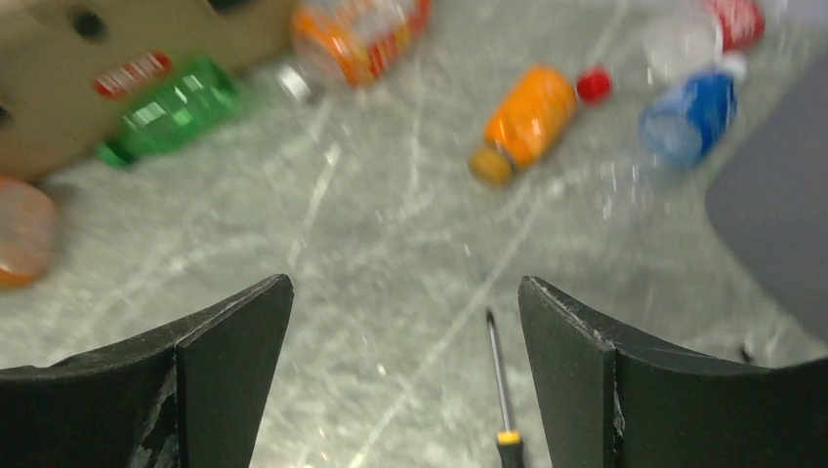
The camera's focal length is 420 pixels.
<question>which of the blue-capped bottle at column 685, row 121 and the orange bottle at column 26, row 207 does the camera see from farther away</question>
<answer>The orange bottle sits farther back.</answer>
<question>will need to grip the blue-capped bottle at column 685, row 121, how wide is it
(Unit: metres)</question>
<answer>About 0.059m.</answer>
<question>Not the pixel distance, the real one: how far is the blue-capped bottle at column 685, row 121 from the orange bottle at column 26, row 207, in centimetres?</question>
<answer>approx 63.5cm</answer>
